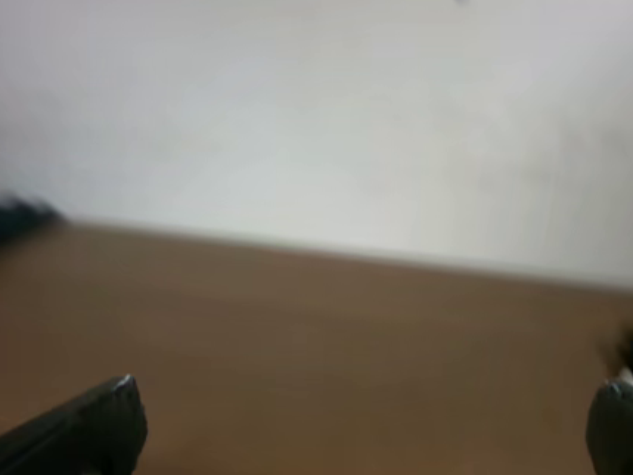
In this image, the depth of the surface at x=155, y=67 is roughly 63.0cm.
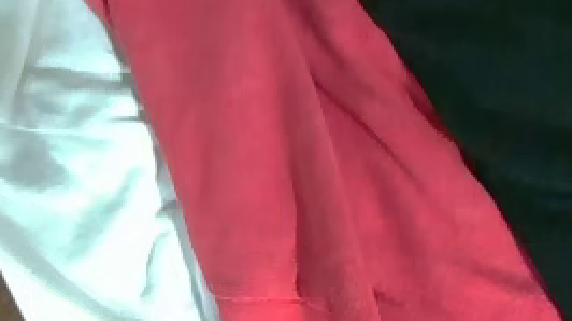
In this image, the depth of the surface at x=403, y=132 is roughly 22.4cm.
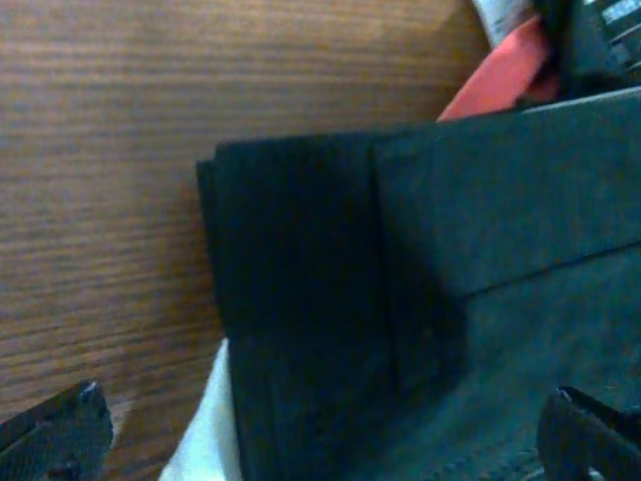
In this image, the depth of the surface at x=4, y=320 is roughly 9.5cm.
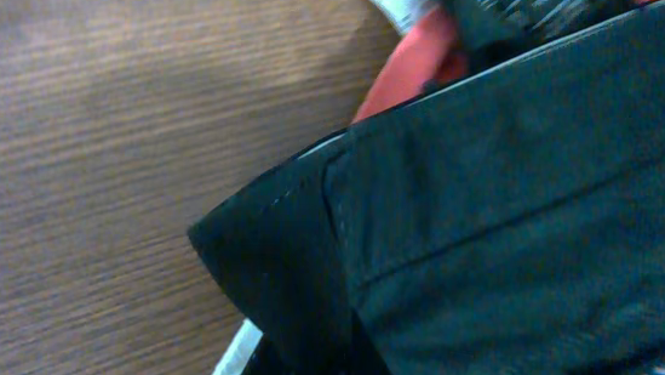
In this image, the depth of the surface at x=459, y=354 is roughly 12.3cm.
